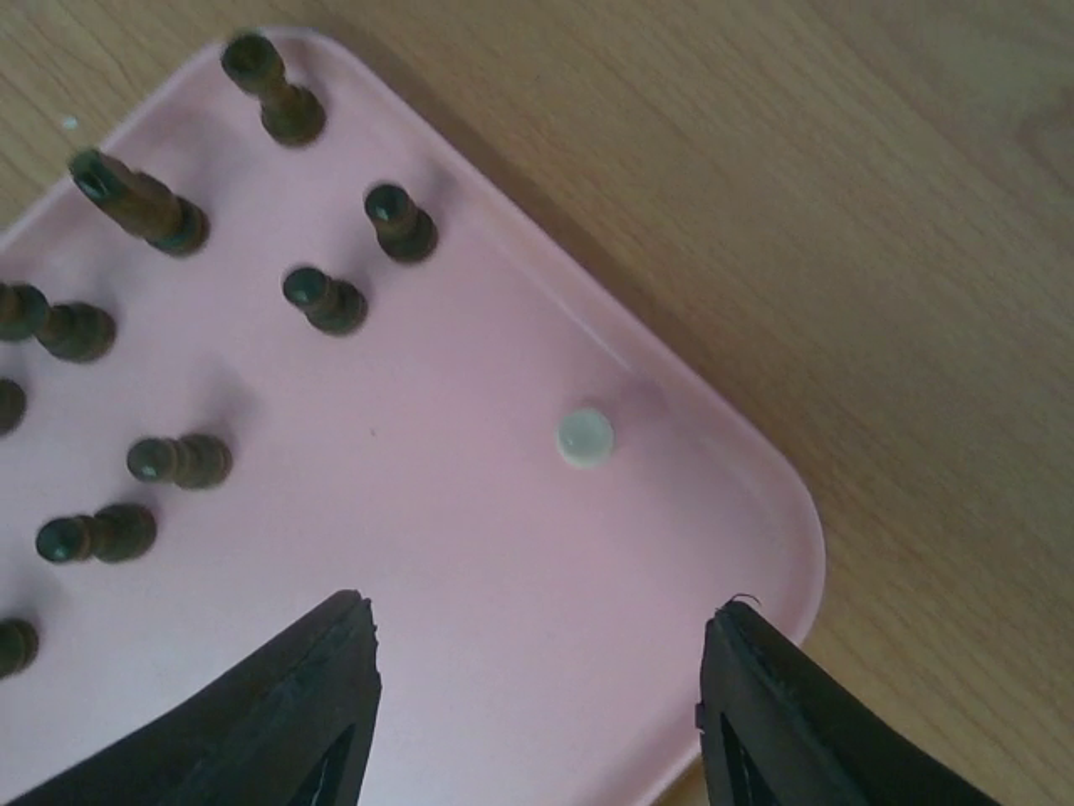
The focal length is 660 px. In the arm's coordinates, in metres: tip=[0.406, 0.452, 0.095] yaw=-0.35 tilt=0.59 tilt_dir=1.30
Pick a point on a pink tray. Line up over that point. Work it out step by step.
Pink tray: pixel (542, 588)
Spot straight below the gripper: (562, 571)
Error right in the image ≈ -0.005 m
Error up in the image ≈ -0.005 m
Image right, in the arm's axes = (cos(yaw), sin(yaw)) = (cos(-0.35), sin(-0.35)) = (0.939, -0.343)
Image up, in the arm's axes = (-sin(yaw), cos(yaw)) = (0.343, 0.939)
Move = error right * image right + error up * image up = -0.005 * (0.939, -0.343) + (-0.005) * (0.343, 0.939) = (-0.006, -0.003) m
New position = tip + move = (0.406, 0.452) + (-0.006, -0.003) = (0.400, 0.449) m
Length of the move = sqrt((-0.006)^2 + (-0.003)^2) = 0.007 m
Lined up already (within 0.02 m)? 0.007 < 0.02, so yes
